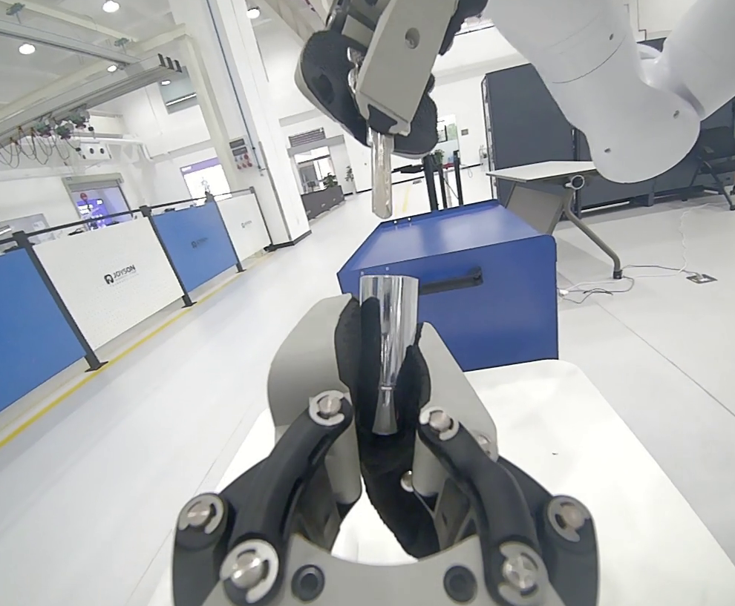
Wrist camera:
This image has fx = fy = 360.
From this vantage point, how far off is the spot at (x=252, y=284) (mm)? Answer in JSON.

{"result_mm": 4568}

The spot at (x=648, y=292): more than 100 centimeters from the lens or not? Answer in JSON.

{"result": true}

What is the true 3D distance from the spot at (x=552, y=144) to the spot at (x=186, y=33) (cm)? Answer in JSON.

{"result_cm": 448.9}

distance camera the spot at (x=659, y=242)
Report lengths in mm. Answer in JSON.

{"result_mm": 2751}

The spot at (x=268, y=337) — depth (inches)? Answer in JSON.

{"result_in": 109.4}

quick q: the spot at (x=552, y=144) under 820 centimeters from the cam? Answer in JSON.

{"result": true}

